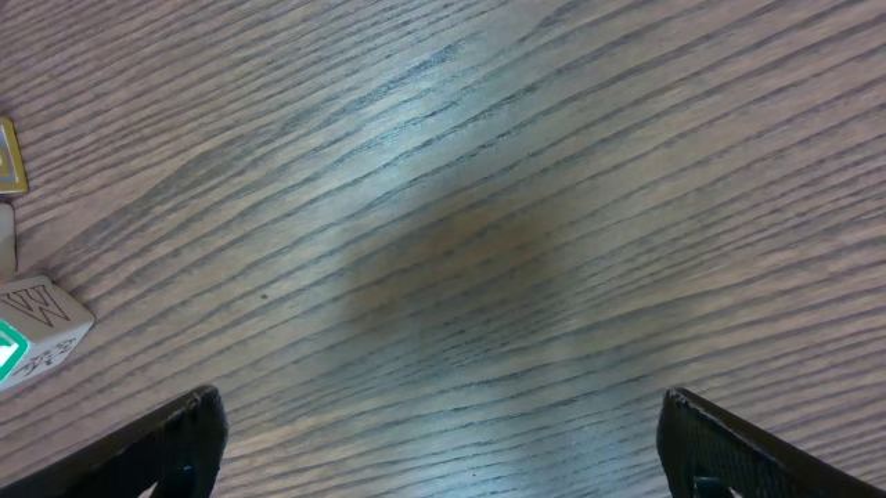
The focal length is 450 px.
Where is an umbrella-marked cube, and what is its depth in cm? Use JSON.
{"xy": [47, 323], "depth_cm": 17.7}
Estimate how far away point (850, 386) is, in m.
0.183
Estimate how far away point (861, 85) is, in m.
0.167
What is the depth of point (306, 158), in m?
0.181
